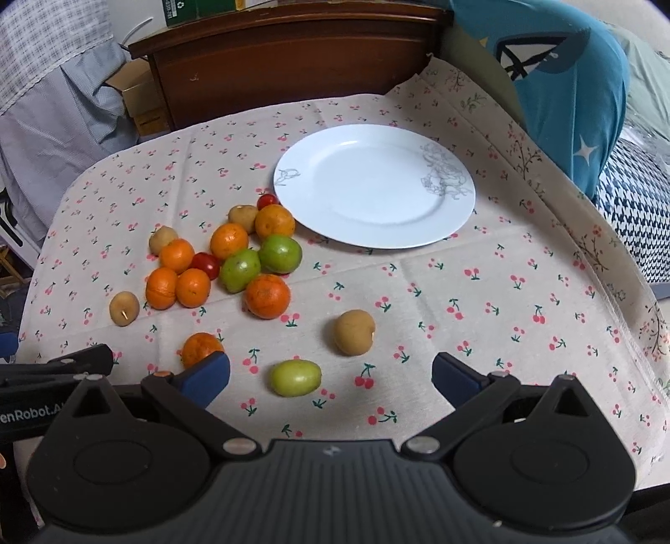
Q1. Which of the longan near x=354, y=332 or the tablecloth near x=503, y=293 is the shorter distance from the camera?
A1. the longan

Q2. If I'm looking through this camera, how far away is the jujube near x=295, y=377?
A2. 18.0 centimeters

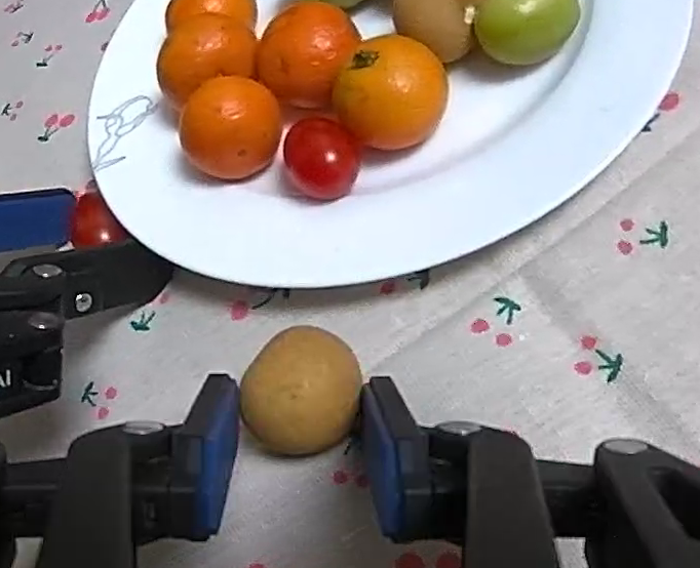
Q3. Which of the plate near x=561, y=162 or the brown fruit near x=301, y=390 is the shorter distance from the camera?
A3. the brown fruit

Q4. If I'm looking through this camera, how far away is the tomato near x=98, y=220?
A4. 22.6 centimeters

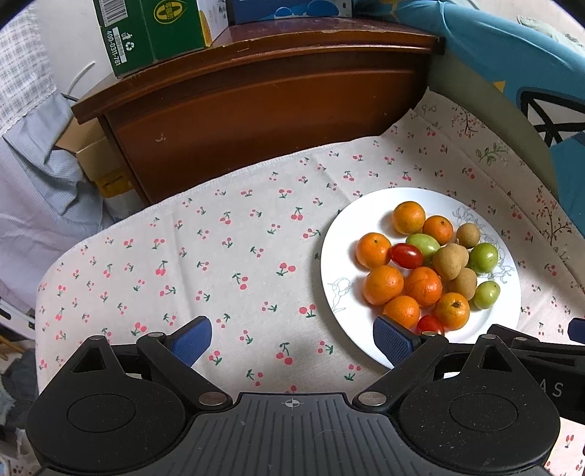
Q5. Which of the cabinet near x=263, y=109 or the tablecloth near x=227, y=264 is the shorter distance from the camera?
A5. the tablecloth

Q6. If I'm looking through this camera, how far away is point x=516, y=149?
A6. 21.3 centimeters

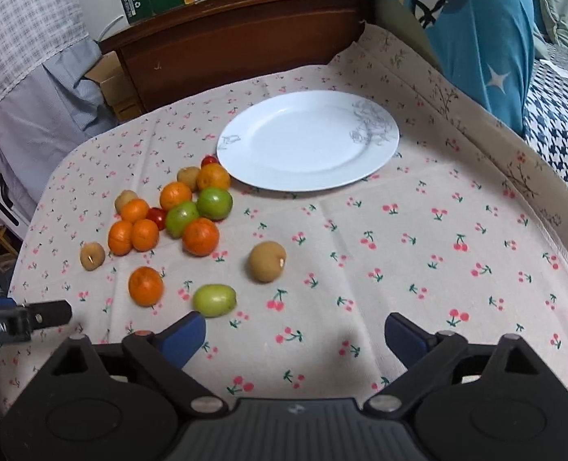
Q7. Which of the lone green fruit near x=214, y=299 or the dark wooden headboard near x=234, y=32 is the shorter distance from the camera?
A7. the lone green fruit

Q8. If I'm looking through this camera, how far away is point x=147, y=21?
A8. 37.9 centimeters

